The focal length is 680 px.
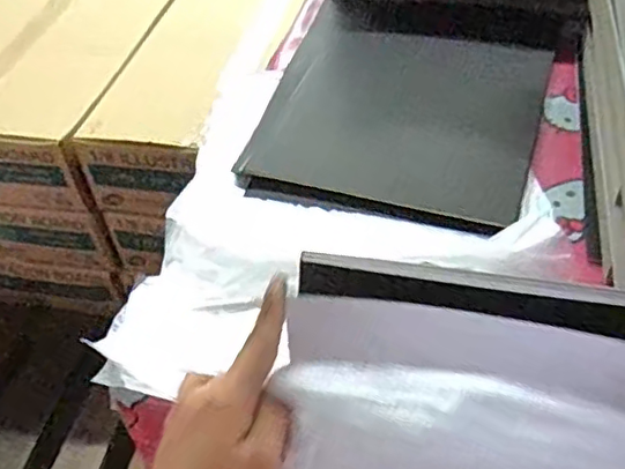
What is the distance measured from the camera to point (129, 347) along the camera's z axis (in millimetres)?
507

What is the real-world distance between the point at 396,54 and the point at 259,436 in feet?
1.778

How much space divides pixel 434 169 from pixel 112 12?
0.881 metres

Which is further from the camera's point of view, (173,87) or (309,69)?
(173,87)

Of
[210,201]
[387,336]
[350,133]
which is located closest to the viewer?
[387,336]

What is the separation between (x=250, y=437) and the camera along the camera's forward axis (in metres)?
0.340

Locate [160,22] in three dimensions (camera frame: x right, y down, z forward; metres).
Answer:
(-0.279, -0.388, 1.286)

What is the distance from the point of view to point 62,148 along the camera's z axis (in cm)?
106.1

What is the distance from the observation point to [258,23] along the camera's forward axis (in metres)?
1.242

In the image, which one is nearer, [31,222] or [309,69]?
[309,69]

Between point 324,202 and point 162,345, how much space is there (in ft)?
0.668

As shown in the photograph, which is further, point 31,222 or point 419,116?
point 31,222

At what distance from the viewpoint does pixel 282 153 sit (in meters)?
0.670

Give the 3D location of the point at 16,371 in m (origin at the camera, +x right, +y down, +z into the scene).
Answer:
(-0.534, 0.249, 1.241)

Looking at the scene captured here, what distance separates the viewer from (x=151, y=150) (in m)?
1.041

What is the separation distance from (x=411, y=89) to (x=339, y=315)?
0.421 metres

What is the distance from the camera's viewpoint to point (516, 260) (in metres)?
0.495

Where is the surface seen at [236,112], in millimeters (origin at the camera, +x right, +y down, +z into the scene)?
(-80, -128, 728)

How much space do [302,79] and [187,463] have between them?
0.498 meters

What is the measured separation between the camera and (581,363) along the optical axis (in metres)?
0.349

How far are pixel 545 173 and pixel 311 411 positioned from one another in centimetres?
38.4

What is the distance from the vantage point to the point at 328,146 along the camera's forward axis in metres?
0.681

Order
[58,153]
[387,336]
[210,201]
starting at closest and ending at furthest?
[387,336]
[210,201]
[58,153]
